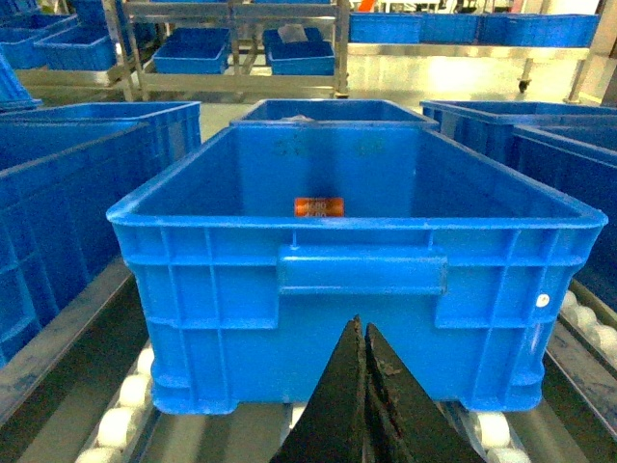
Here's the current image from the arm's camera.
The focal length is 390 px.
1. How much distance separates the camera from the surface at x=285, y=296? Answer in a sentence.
It's roughly 25.7 cm from the lens.
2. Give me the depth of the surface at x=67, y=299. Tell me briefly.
About 41.4 cm from the camera.
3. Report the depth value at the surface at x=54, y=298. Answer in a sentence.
The camera is 39.0 cm from the surface at x=54, y=298.
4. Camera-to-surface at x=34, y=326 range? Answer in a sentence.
That's 36.2 cm.
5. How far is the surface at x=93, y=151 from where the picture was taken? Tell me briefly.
47.3 cm, roughly.
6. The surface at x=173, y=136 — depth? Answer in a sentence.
Its depth is about 84.6 cm.
